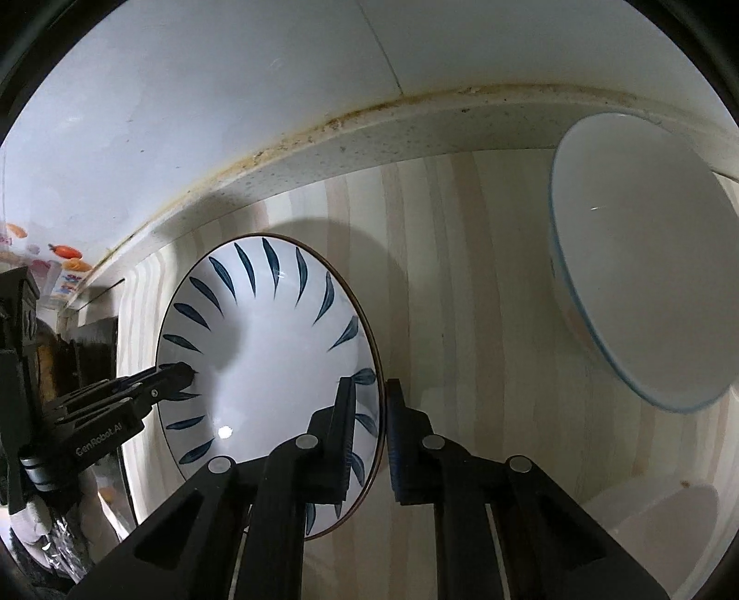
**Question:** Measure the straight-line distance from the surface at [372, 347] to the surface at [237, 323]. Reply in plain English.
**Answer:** The actual distance between the surface at [372, 347] and the surface at [237, 323] is close to 102 mm.

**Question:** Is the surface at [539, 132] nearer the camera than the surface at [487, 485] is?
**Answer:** no

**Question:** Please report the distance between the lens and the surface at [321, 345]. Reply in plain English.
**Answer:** In camera coordinates, the surface at [321, 345] has a depth of 147 mm.

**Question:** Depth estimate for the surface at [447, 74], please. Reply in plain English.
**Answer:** Judging by eye, the surface at [447, 74] is 98 mm from the camera.

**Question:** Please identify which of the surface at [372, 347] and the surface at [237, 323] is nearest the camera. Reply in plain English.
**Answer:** Out of the surface at [372, 347] and the surface at [237, 323], closest to the camera is the surface at [372, 347].

